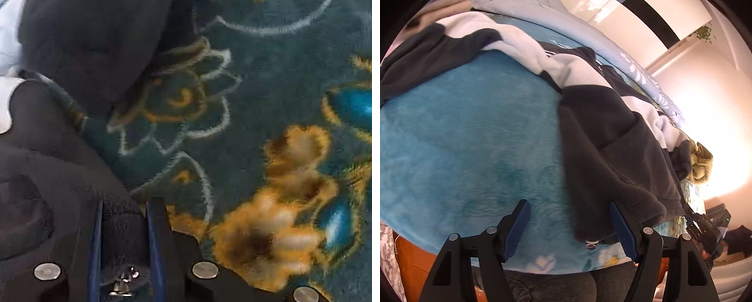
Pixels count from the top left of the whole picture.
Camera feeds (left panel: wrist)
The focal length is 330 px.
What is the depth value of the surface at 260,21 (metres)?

around 0.177 m

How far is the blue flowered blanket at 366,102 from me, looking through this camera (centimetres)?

around 12.9 cm

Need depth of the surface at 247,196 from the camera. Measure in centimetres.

around 14.1 cm

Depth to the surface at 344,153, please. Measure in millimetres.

around 127 mm

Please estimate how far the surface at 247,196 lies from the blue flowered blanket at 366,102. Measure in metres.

around 0.067 m

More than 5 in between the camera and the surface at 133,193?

yes

